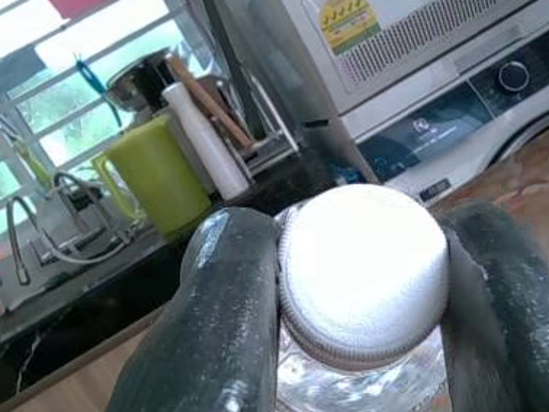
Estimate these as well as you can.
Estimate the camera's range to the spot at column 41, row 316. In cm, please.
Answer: 106.7 cm.
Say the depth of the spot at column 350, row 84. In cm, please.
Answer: 91.5 cm.
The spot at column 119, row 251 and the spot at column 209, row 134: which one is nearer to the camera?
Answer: The spot at column 209, row 134.
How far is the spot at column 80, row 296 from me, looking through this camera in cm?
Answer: 105.5 cm.
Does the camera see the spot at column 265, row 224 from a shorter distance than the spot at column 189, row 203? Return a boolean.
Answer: True
